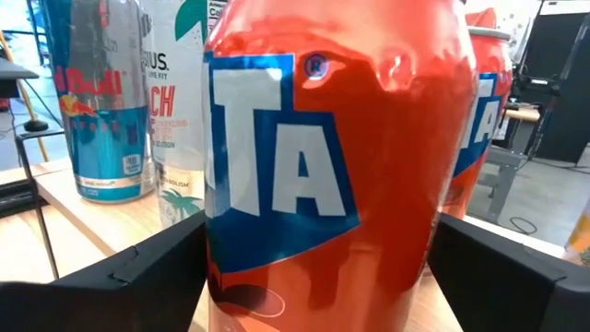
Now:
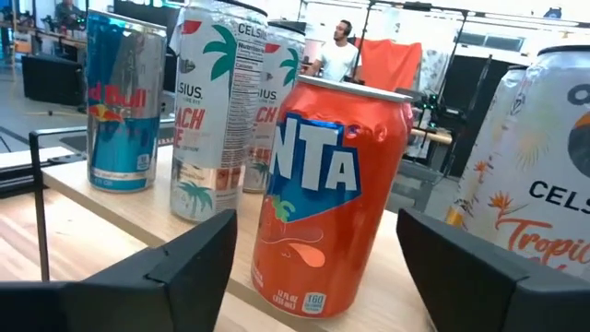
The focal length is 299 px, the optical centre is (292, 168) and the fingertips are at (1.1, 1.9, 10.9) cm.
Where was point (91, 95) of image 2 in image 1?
[57, 84]
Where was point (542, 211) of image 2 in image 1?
out of view
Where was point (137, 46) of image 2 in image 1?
[100, 14]
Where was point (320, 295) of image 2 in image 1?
out of view
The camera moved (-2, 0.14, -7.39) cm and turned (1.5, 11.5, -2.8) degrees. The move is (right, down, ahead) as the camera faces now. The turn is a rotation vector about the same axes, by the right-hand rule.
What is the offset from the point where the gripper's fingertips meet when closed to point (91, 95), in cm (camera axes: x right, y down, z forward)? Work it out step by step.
In image 1: (57, 84)
Lens distortion: small
Without the rotation = (57, 84) rotated by (-1.5, -11.5, 2.8) degrees = (-52, 60)
Parallax in x = -52 − 91 = -143 px
Pixels from centre = -52 − 292 = -344 px
Depth = (focal length × move right − pixels from centre × move ahead) ÷ parallax = (299 × (-2) − (-344) × (-7.39)) ÷ (-143) = (-598 − 2542.16) ÷ (-143) = -3140.16 ÷ (-143) = 22.0 cm
Right of the camera = (x − centre x) × depth ÷ focal length = (91 − 292) × 22.0 ÷ 299 = -14.8 cm
Down from the camera = (y − centre y) × depth ÷ focal length = (95 − 168) × 22.0 ÷ 299 = -5.4 cm
From the fingertips = (right, down, depth) − fingertips = (-14.8, -5.4, 22.0) − (1.1, 1.9, 10.9) = (-15.9, -7.3, 11.1) cm
Would closing now pinch that exact spot? no
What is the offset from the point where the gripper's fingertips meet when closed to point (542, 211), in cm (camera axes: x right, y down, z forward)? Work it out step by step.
In image 1: out of view, so can't triangulate
Estimated depth ≈ 12.6 cm
Right of the camera ≈ 10.7 cm
Down from the camera ≈ 1.9 cm
From the fingertips = (right, down, depth) − fingertips = (10.7, 1.9, 12.6) − (1.1, 1.9, 10.9) = (9.6, 0.0, 1.7) cm
Would closing now pinch that exact spot? no
